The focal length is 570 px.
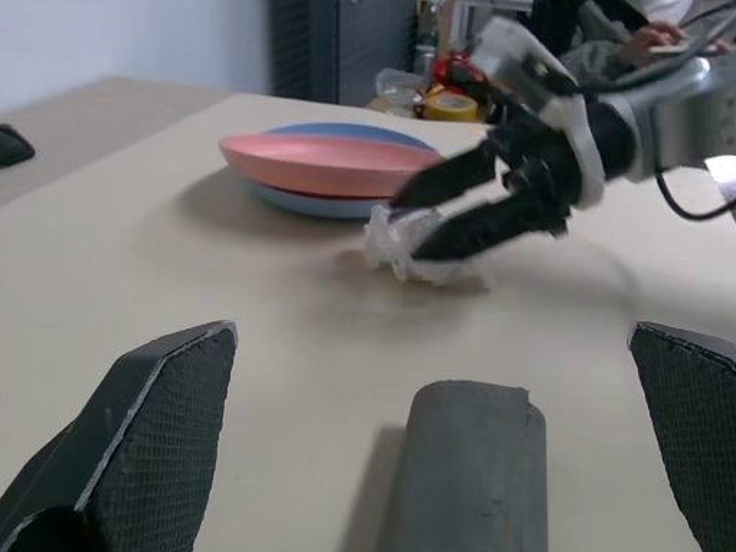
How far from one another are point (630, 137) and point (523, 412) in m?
0.184

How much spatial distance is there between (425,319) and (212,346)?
10.78 inches

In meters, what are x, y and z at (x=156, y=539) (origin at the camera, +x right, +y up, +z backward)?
(-0.026, -0.032, -0.069)

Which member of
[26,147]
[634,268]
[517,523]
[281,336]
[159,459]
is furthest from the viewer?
[26,147]

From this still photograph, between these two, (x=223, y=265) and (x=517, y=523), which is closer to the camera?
(x=517, y=523)

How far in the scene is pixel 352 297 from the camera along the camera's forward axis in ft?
1.235

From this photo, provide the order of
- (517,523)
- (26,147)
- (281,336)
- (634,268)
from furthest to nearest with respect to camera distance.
(26,147)
(634,268)
(281,336)
(517,523)

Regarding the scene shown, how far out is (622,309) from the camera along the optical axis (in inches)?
14.93

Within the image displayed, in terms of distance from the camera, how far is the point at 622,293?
1.304ft

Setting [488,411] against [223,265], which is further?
[223,265]

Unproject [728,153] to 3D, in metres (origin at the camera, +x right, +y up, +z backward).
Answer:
(0.211, 0.072, -0.329)

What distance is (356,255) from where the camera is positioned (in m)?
0.423

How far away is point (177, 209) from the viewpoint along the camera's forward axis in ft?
1.562

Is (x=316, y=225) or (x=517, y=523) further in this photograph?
(x=316, y=225)

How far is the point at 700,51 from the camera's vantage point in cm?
35.4

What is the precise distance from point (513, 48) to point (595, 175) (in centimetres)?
8.4

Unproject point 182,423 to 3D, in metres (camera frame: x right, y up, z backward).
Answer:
(-0.025, -0.020, -0.079)

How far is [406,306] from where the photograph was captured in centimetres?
37.1

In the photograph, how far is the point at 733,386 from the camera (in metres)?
0.071

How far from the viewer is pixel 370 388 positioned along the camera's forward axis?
303 millimetres

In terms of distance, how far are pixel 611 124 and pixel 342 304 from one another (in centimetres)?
19.3

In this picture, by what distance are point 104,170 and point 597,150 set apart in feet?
1.435

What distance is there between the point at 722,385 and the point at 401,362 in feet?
0.832
